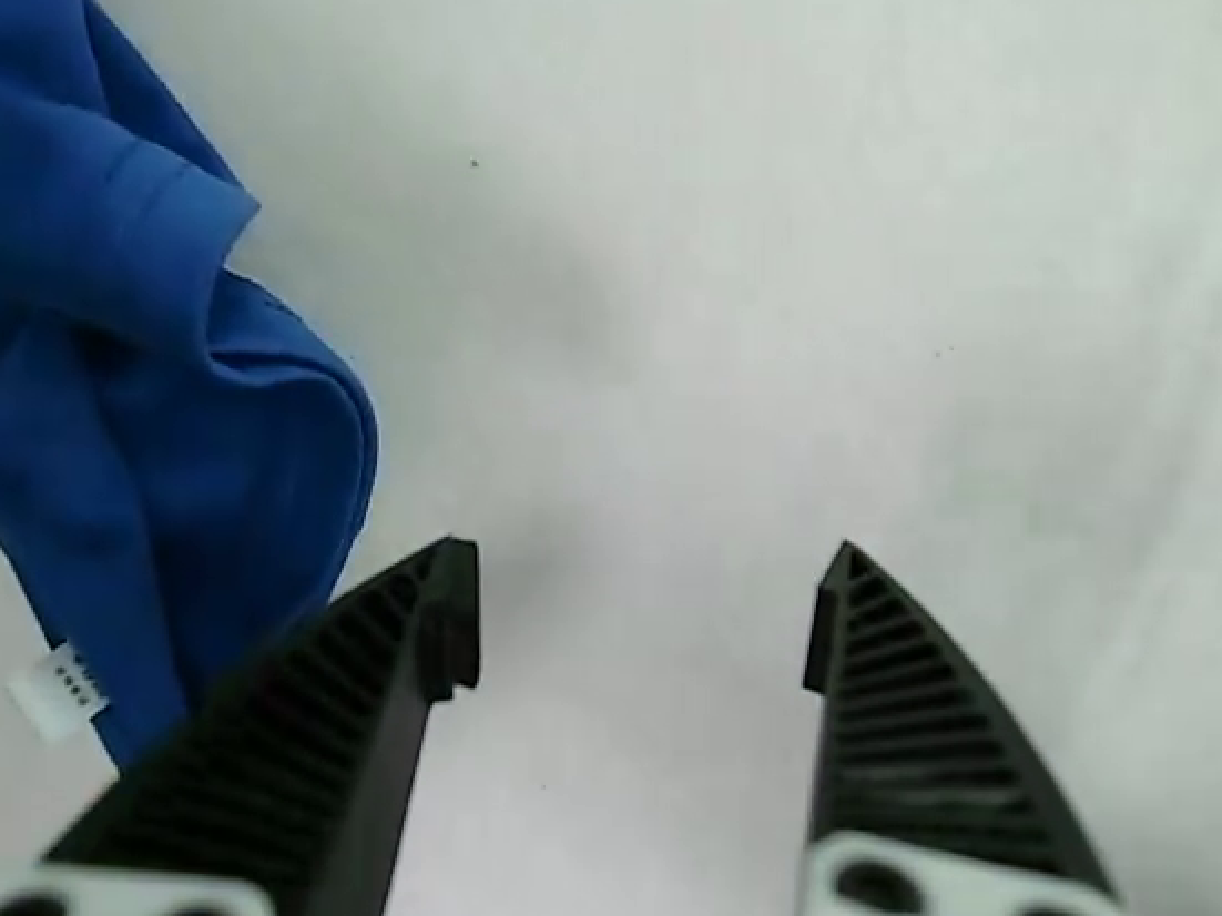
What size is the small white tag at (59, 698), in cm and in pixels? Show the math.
Actual size: about 1.4 cm
Endpoints: (35, 662), (80, 730)
Size in pixels = sqrt((80 - 35)^2 + (730 - 662)^2) = 82 px
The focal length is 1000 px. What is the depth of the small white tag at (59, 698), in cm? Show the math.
Distance = focal length * actual size / size in pixels = 1000 * 1.4 / 82 = 17.1 cm
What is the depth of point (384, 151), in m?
0.166
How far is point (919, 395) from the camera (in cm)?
15.8
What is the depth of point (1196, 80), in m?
0.141
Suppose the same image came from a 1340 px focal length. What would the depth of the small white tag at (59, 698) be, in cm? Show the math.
Distance = focal length * actual size / size in pixels = 1340 * 1.4 / 82 = 22.9 cm
